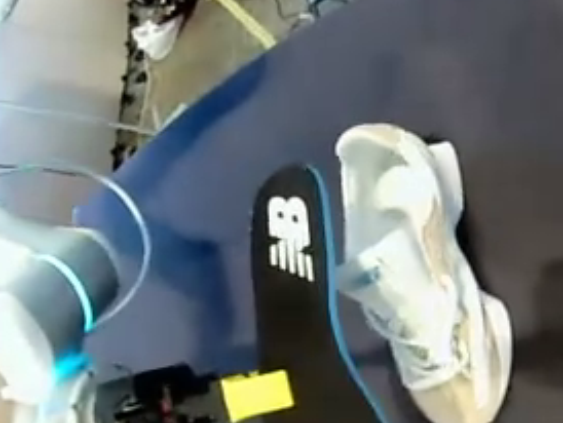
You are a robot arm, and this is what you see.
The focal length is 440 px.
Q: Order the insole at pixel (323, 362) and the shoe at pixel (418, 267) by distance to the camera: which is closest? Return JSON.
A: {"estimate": "insole"}
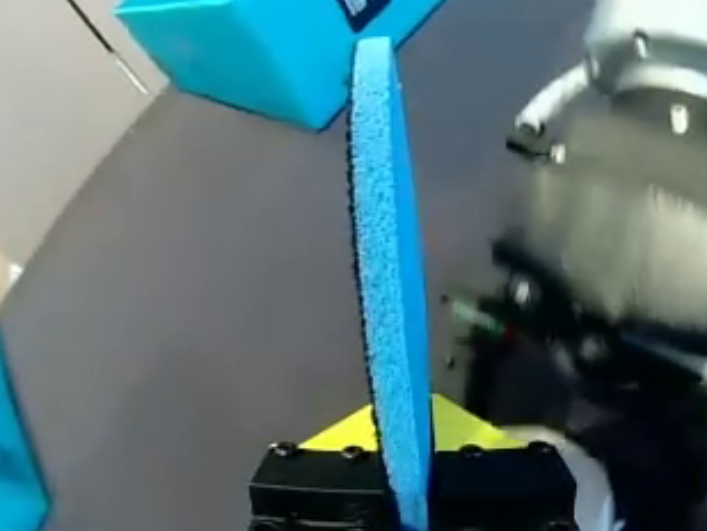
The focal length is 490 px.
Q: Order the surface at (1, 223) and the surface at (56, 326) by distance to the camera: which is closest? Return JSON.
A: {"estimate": "surface at (56, 326)"}
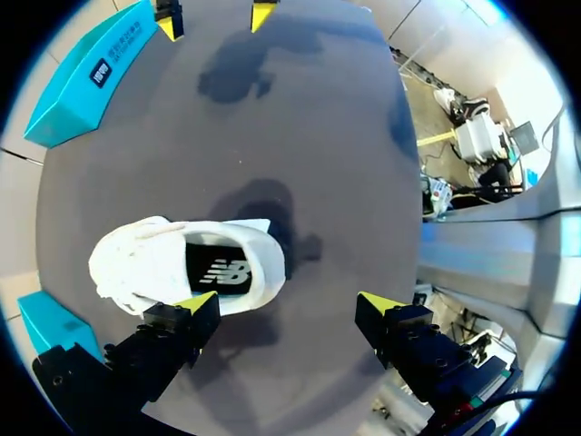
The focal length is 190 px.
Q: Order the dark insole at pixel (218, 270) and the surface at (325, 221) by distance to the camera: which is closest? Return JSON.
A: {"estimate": "dark insole at pixel (218, 270)"}
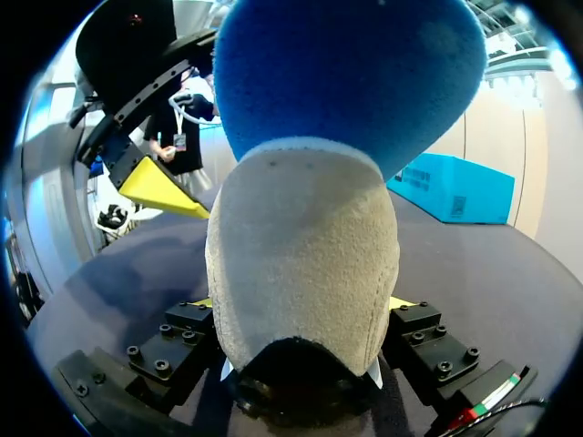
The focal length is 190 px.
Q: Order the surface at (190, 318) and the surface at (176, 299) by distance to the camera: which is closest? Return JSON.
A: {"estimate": "surface at (190, 318)"}
